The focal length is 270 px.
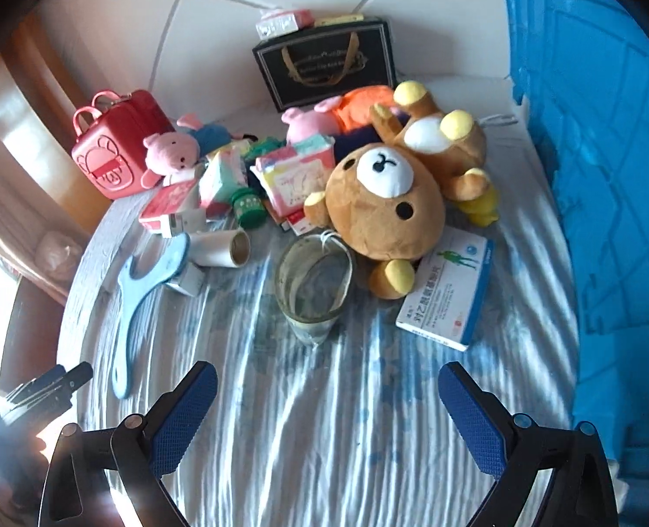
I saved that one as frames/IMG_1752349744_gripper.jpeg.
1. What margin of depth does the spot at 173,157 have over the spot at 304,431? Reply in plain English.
By about 143 millimetres.
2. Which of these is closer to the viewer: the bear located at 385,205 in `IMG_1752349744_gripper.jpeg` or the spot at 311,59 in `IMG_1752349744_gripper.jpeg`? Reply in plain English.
I'd say the bear located at 385,205 in `IMG_1752349744_gripper.jpeg`.
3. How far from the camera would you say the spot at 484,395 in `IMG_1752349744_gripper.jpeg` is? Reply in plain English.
Maybe 75 millimetres.
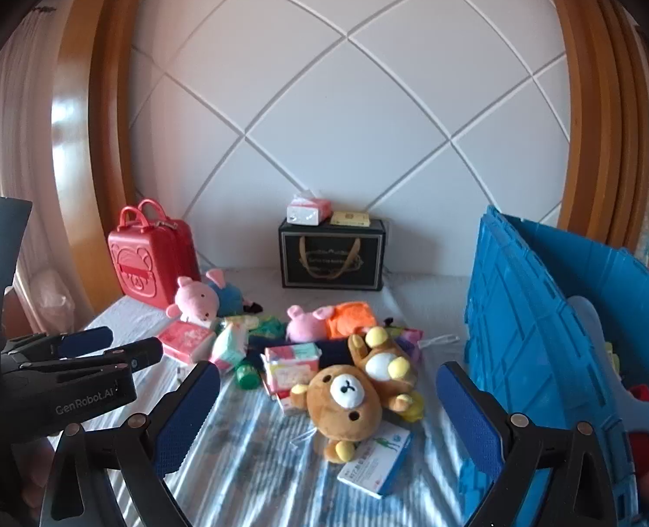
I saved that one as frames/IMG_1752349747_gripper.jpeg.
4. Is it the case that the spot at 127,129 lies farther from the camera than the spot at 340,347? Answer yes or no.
yes
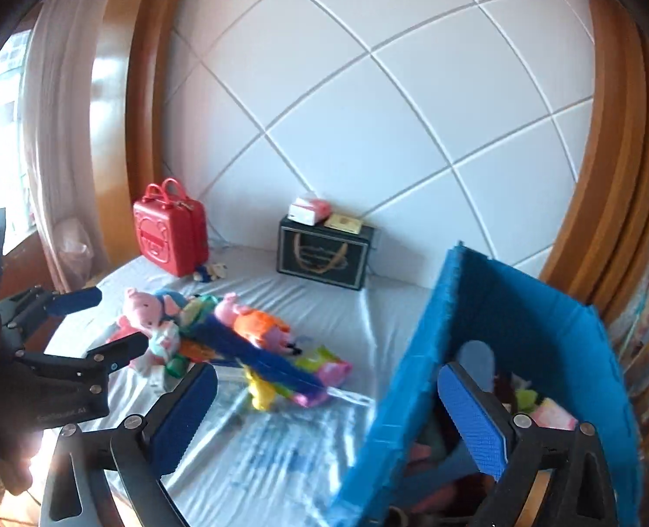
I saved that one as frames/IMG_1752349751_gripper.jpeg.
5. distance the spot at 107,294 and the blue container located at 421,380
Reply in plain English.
I get 896 millimetres.
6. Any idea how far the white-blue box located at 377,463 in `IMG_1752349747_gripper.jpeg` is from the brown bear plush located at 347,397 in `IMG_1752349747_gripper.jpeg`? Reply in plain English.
That's roughly 116 millimetres.
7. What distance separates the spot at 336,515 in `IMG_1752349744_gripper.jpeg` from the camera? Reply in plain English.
Estimated at 152 millimetres.
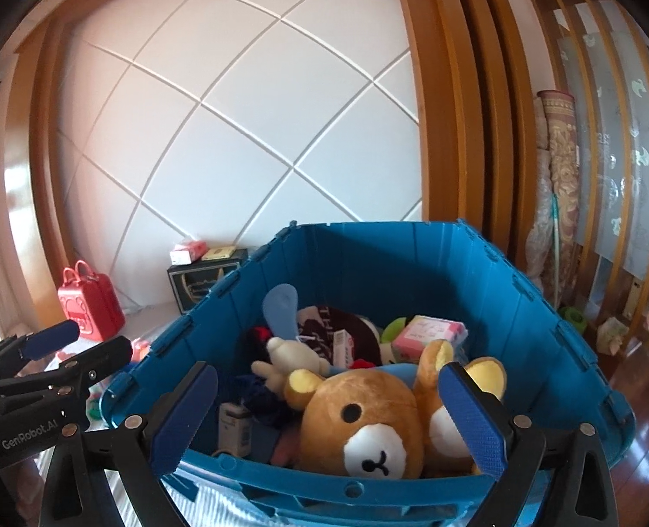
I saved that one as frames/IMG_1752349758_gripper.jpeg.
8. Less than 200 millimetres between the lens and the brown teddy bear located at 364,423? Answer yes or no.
yes
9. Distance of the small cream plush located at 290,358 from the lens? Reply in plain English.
The small cream plush located at 290,358 sits about 242 millimetres away.
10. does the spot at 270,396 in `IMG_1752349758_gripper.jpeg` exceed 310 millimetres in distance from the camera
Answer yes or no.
no
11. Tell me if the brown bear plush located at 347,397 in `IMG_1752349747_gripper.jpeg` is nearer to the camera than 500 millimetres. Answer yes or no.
yes
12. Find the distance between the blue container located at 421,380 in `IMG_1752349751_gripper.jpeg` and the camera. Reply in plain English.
Looks like 219 millimetres.
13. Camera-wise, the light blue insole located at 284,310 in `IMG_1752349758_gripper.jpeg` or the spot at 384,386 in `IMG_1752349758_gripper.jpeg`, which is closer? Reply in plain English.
The spot at 384,386 in `IMG_1752349758_gripper.jpeg` is nearer.
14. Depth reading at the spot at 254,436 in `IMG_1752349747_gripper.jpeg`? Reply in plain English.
Its depth is about 346 millimetres.
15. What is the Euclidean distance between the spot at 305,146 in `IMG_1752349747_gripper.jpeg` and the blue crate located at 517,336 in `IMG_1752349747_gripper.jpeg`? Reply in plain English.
The distance is about 681 millimetres.
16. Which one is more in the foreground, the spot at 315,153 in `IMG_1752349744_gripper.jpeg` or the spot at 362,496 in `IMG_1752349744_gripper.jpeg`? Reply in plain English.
That's the spot at 362,496 in `IMG_1752349744_gripper.jpeg`.
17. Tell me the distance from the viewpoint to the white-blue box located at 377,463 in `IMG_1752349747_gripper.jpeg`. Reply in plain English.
Somewhere near 291 millimetres.
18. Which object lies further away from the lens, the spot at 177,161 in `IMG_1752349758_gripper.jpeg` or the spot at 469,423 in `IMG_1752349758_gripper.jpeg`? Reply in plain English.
The spot at 177,161 in `IMG_1752349758_gripper.jpeg`, by depth.
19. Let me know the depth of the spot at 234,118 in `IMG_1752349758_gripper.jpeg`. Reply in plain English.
Maybe 766 millimetres.
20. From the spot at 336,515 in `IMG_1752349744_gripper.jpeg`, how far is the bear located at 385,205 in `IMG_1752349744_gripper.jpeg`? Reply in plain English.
Around 267 millimetres.
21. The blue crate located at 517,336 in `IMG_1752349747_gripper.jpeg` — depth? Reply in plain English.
About 199 millimetres from the camera.
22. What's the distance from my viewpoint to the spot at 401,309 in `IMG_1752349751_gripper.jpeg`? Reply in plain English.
Roughly 779 millimetres from the viewpoint.
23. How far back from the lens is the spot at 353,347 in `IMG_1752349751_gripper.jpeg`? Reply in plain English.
It's about 629 millimetres away.
